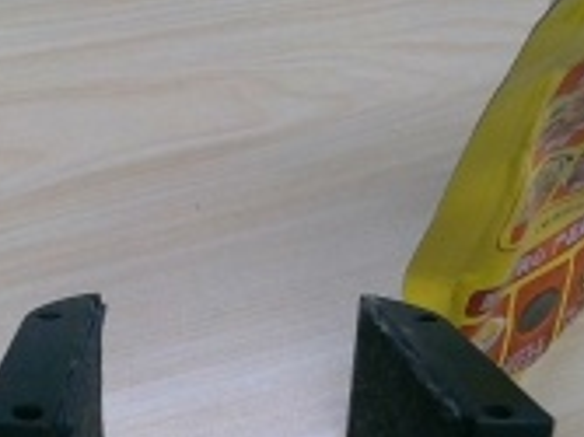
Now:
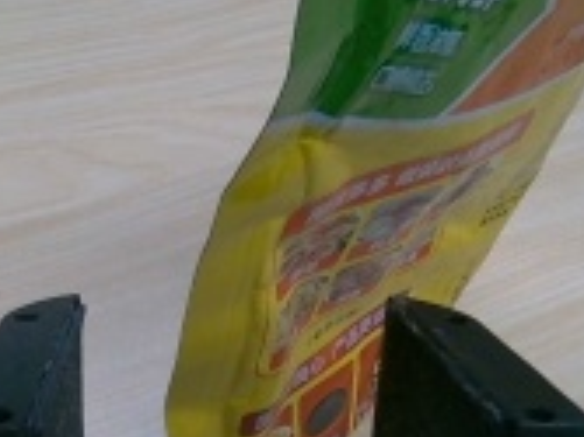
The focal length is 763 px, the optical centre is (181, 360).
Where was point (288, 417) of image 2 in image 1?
[505, 308]
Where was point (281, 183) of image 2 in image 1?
[580, 26]
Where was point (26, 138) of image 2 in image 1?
[217, 68]
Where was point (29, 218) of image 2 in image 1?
[223, 140]
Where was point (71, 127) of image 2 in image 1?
[259, 60]
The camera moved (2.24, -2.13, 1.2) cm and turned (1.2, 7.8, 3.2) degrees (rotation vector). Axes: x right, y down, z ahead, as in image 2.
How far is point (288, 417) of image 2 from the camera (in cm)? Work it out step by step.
Same point in image 1: (505, 308)
Lens distortion: small
Corrected for the turn = (505, 308) rotated by (-1.2, -7.8, -3.2) degrees = (385, 312)
Disparity in y = 312 − 417 = -105 px
Pixels from centre = 312 − 360 = -48 px
Depth = (focal length × move down − pixels from centre × move ahead) ÷ disparity = (763 × (-2.13) − (-48) × 1.2) ÷ (-105) = (-1625.19 − (-57.6)) ÷ (-105) = -1567.59 ÷ (-105) = 14.9 cm
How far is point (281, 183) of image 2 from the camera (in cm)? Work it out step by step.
Same point in image 1: (580, 26)
Lens distortion: small
Corrected for the turn = (580, 26) rotated by (-1.2, -7.8, -3.2) degrees = (436, 46)
Disparity in x = 436 − 281 = 155 px
Pixels from centre = 436 − 181 = 255 px
Depth = (focal length × move right − pixels from centre × move ahead) ÷ disparity = (763 × 2.24 − 255 × 1.2) ÷ 155 = (1709.12 − 306) ÷ 155 = 1403.12 ÷ 155 = 9.1 cm
